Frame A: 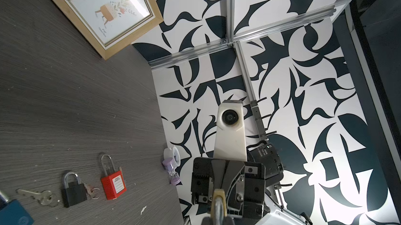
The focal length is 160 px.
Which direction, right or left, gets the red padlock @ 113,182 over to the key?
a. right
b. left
b.
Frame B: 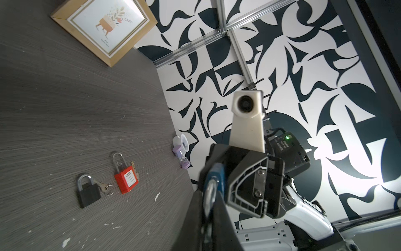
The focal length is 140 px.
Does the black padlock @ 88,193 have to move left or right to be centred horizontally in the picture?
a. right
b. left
a.
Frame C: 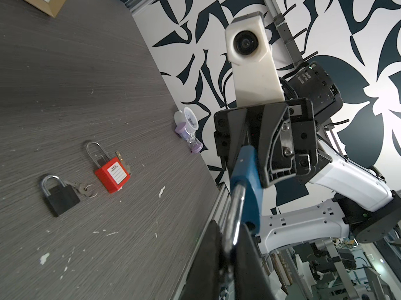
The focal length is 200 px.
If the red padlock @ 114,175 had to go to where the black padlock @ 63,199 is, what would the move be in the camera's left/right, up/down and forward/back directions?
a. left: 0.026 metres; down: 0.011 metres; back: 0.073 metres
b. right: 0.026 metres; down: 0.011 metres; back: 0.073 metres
a.
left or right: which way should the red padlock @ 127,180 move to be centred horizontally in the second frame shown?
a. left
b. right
b.
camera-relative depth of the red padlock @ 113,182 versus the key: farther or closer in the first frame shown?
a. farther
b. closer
a.
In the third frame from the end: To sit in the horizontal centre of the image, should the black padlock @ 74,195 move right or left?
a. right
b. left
a.
